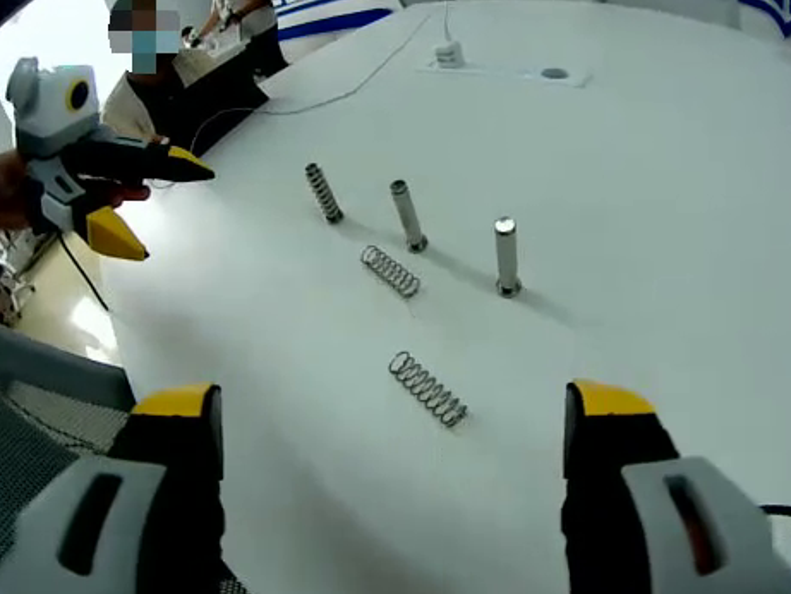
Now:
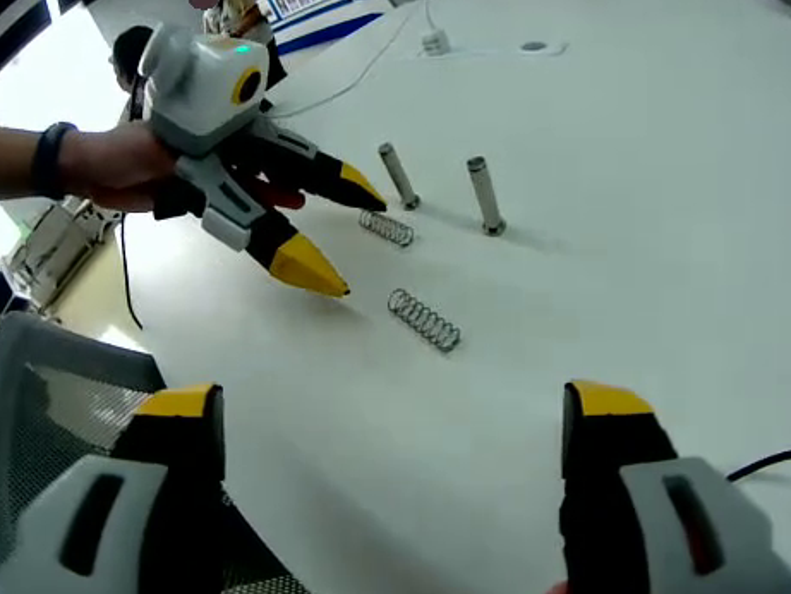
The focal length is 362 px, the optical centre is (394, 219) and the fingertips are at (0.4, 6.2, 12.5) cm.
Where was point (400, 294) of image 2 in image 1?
[404, 358]
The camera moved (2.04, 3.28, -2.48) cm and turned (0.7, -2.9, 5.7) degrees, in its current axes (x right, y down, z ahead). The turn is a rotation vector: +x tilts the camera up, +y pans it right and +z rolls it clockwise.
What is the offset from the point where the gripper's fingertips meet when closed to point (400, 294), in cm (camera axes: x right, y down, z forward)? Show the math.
In image 1: (404, 358)
Lens distortion: too large to triangulate
Depth ≈ 22.1 cm
Right of the camera = (x - centre x) × depth / focal length = (400 - 394) × 22.1 / 362 = 0.4 cm
Down from the camera = (y - centre y) × depth / focal length = (294 - 219) × 22.1 / 362 = 4.6 cm
From the fingertips = (right, down, depth) - fingertips = (0.4, 4.6, 22.1) - (0.4, 6.2, 12.5) = (0.0, -1.6, 9.6) cm
Would the fingertips close on that exact spot? no
